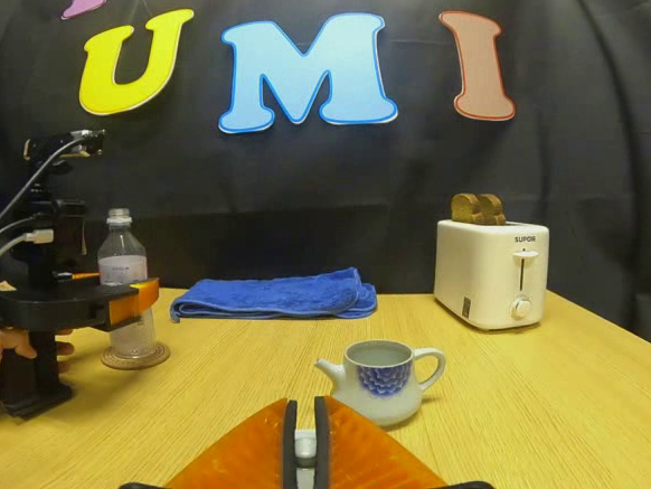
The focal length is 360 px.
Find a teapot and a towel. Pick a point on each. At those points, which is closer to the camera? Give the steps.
Teapot: at (384, 378), depth ≈ 24.9 cm
Towel: at (277, 294), depth ≈ 59.7 cm
Compare the depths: 24.9 < 59.7
Closer to the camera: teapot
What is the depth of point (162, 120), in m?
0.67
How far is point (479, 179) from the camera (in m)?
0.64
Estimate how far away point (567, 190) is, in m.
0.59
